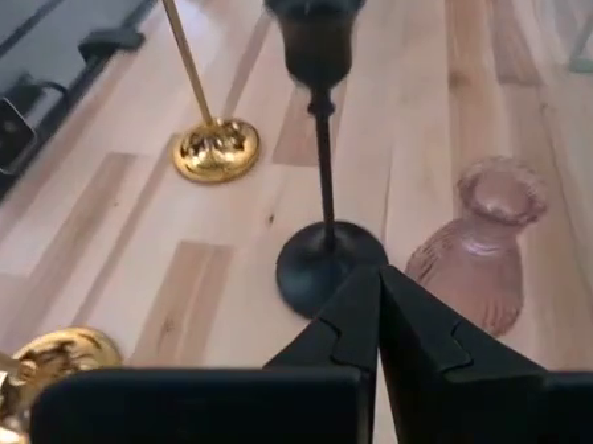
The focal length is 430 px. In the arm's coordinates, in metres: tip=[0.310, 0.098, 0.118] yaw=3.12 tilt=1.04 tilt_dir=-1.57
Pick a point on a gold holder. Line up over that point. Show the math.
Gold holder: at (217, 148)
Going straight down, the gripper lands at: (368, 417)
Offset right in the image ≈ -0.104 m
Offset up in the image ≈ 0.180 m
Image right, in the arm's axes = (cos(yaw), sin(yaw)) = (cos(3.12), sin(3.12)) = (-1.000, 0.022)
Image up, in the arm's axes = (-sin(yaw), cos(yaw)) = (-0.022, -1.000)
Move = offset right × image right + offset up × image up = -0.104 × (-1.000, 0.022) + 0.180 × (-0.022, -1.000) = (0.100, -0.182) m
Target = tip + move = (0.310, 0.098) + (0.100, -0.182) = (0.410, -0.084) m
Length of the move = √(0.100² + (-0.182)²) = 0.208 m
Lined up before moving (within 0.02 m)? 0.208 ≥ 0.02, so no
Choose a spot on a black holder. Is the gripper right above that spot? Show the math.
Black holder: at (314, 5)
Going straight down, the gripper lands at: (368, 417)
Offset right in the image ≈ -0.018 m
Offset up in the image ≈ 0.082 m
Image right, in the arm's axes = (cos(yaw), sin(yaw)) = (cos(3.12), sin(3.12)) = (-1.000, 0.022)
Image up, in the arm's axes = (-sin(yaw), cos(yaw)) = (-0.022, -1.000)
Move = offset right × image right + offset up × image up = -0.018 × (-1.000, 0.022) + 0.082 × (-0.022, -1.000) = (0.016, -0.082) m
Target = tip + move = (0.310, 0.098) + (0.016, -0.082) = (0.326, 0.016) m
Length of the move = √(0.016² + (-0.082)²) = 0.084 m
Lined up (within 0.02 m)? 0.084 ≥ 0.02, so no
